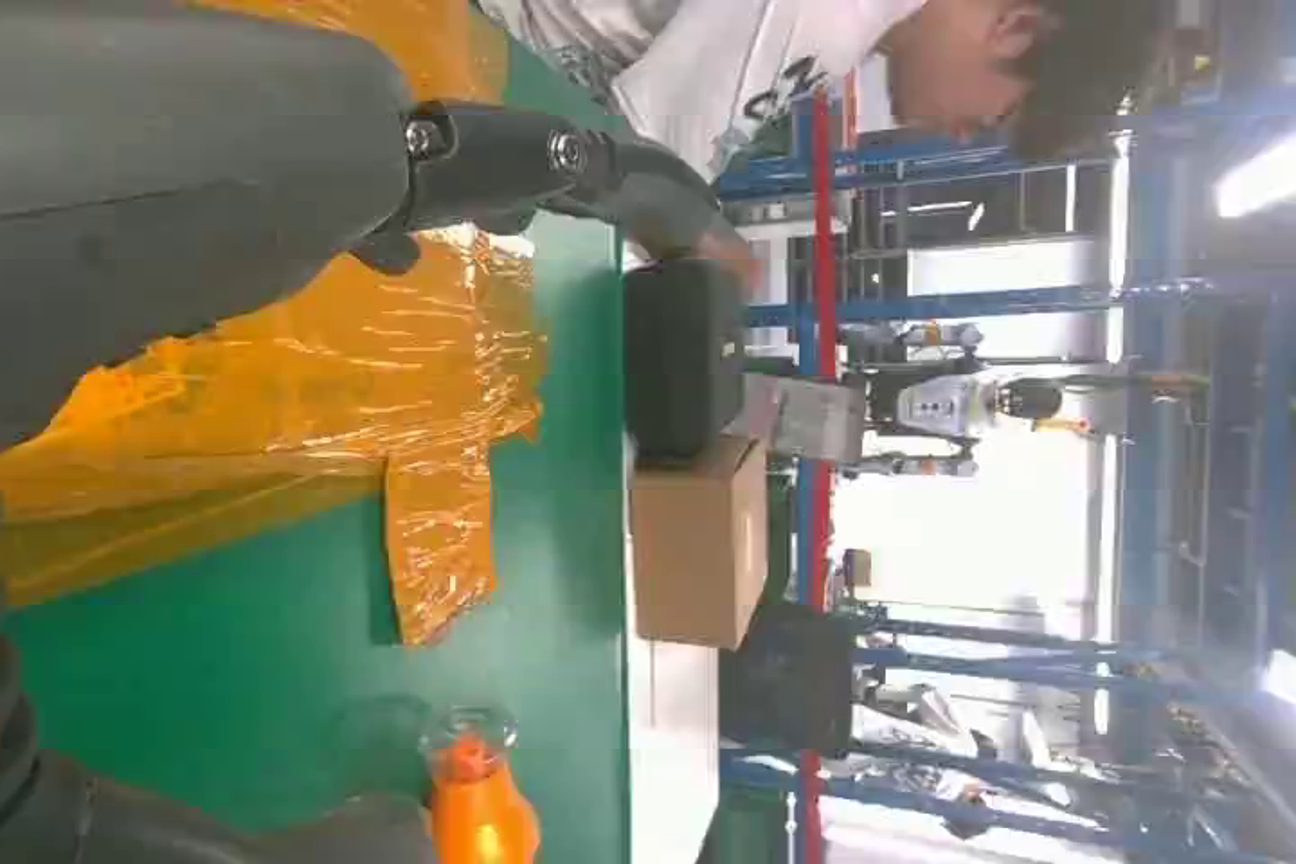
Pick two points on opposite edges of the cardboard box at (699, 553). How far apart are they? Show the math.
True span ≈ 21.4 cm
Edge pixels: (698, 460), (701, 645)
Apparent span = sqrt((701 - 698)^2 + (645 - 460)^2) = 185 px
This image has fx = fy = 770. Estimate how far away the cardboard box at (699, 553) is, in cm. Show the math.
Distance = focal length * true span / apparent span = 770 * 21.4 / 185 = 89.1 cm
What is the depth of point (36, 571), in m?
0.27
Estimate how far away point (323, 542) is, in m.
0.41
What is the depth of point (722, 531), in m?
0.86
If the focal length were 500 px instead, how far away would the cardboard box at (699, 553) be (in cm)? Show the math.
Distance = focal length * true span / apparent span = 500 * 21.4 / 185 = 57.8 cm
